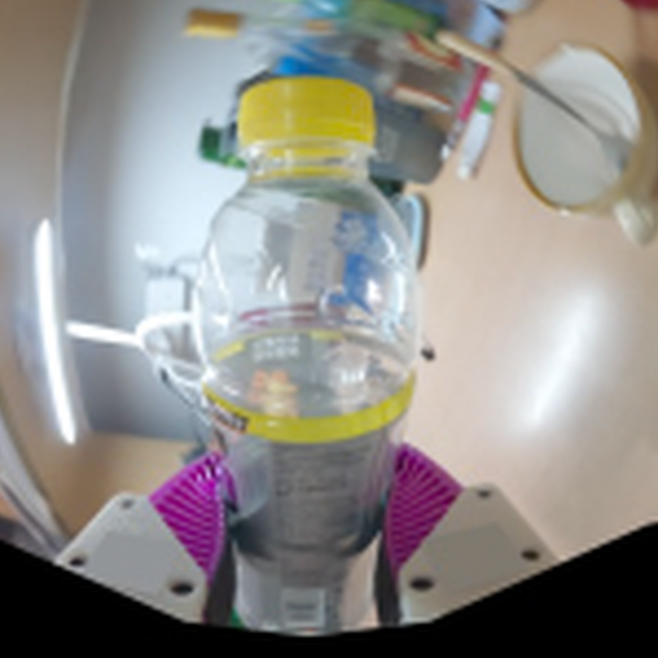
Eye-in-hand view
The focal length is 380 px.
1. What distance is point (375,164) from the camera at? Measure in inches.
About 14.2 inches from the camera.
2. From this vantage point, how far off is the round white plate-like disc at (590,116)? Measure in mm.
The depth is 156 millimeters.
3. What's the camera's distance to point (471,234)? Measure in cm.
Roughly 33.5 centimeters.
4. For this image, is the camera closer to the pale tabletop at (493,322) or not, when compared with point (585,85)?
No.
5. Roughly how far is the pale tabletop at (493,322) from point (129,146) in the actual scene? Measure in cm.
They're about 57.7 centimeters apart.
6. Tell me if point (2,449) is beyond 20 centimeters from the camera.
Yes.
